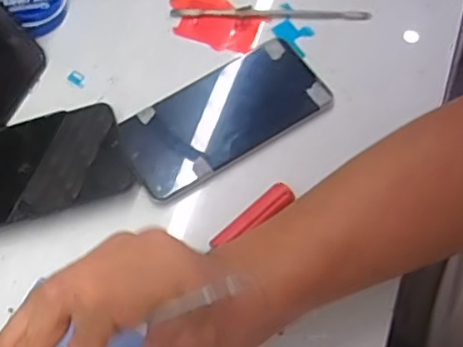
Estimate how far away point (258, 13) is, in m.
0.475
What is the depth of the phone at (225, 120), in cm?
43.8
